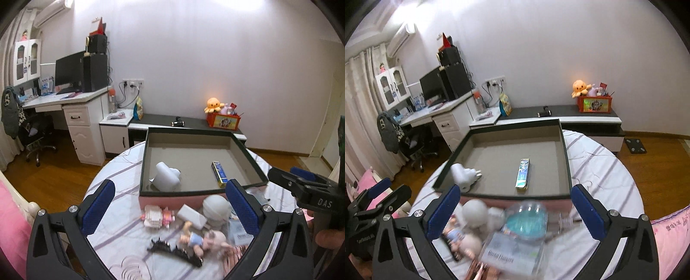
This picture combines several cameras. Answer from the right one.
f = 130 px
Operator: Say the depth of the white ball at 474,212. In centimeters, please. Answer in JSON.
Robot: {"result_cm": 17.8}
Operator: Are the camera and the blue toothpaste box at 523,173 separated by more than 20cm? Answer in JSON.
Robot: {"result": true}
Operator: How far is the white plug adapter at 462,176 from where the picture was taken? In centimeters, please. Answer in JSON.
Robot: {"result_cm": 26.5}
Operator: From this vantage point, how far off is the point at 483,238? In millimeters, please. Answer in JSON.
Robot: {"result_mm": 182}
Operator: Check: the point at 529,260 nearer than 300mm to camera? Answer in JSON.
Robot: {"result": true}
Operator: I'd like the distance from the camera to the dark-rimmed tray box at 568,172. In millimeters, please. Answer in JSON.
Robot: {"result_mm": 207}
